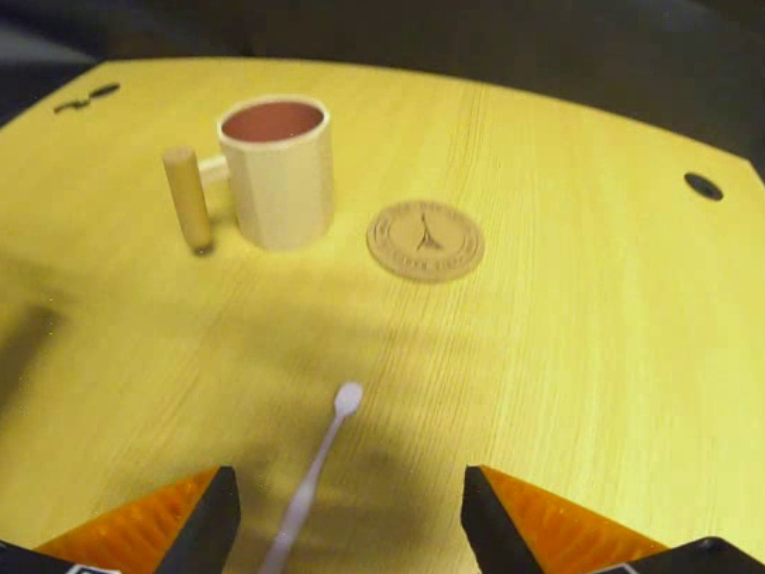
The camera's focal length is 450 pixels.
Operator: Do you know how wide the round cork coaster @ <424, 239> is? Roughly is fine. Don't use digits.
Robot: Nine centimetres
Operator: Is the round cork coaster @ <424, 239> nearer to the camera than the cup @ <274, 161>, or the other way round?
Robot: The cup
